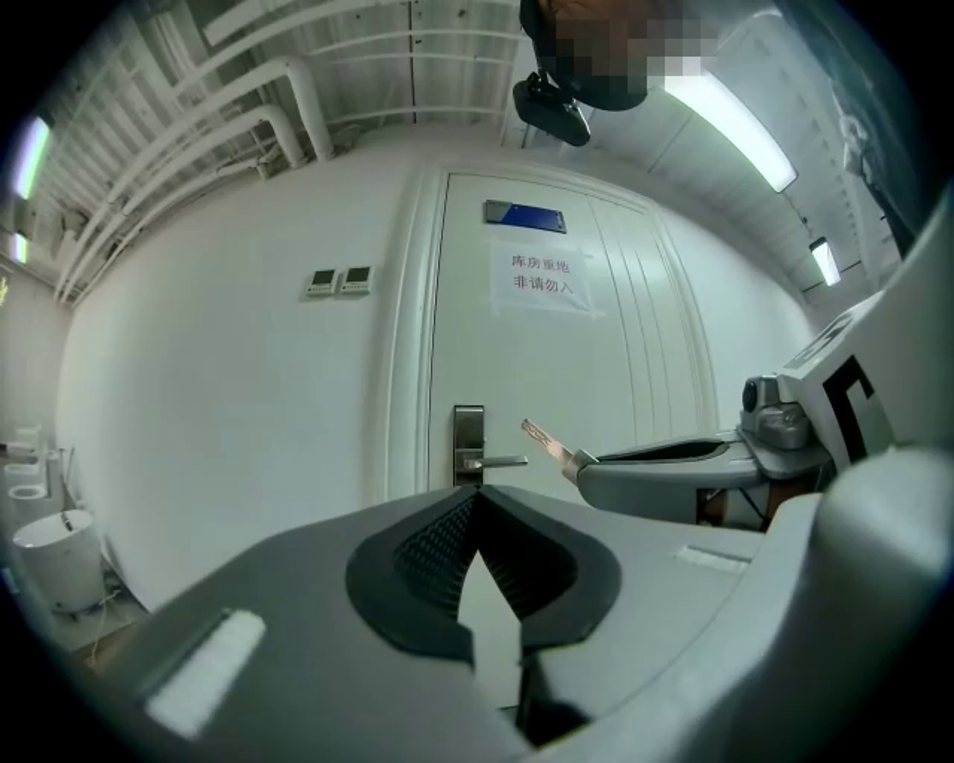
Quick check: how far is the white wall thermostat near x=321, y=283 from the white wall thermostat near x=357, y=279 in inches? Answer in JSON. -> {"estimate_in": 4.4}
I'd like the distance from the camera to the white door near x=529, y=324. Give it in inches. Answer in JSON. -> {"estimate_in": 22.7}
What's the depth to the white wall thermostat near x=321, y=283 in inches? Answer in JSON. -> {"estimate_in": 20.9}
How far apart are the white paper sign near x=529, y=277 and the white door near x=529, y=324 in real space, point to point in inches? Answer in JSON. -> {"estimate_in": 5.8}
